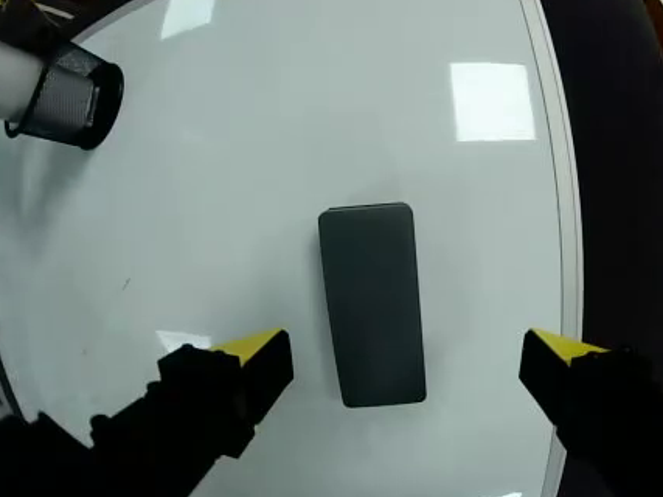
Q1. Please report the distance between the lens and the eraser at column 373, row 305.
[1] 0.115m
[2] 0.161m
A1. [2]

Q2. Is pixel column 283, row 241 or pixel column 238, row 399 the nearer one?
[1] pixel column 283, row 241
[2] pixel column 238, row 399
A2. [2]

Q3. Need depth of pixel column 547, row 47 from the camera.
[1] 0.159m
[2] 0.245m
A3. [1]

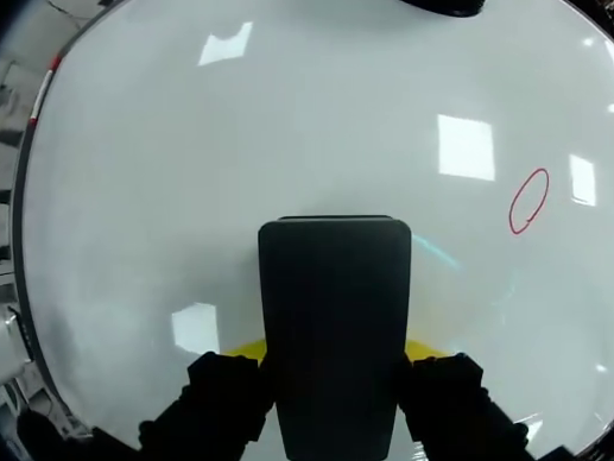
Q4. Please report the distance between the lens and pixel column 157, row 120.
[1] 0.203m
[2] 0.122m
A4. [2]

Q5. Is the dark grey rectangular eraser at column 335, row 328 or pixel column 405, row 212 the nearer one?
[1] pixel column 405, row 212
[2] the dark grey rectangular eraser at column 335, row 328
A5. [2]

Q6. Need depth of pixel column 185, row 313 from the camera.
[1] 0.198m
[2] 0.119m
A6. [2]

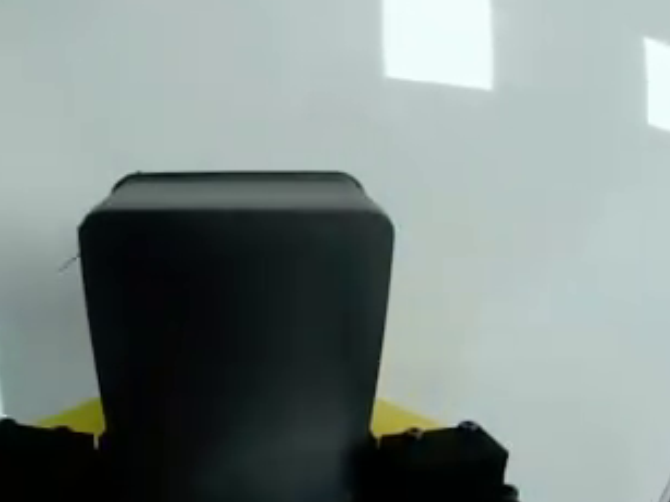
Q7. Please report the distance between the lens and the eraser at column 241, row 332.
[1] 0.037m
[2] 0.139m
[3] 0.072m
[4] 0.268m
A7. [3]

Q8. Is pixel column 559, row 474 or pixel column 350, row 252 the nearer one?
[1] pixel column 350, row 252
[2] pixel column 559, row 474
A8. [1]

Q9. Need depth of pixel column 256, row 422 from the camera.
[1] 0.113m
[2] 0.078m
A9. [2]

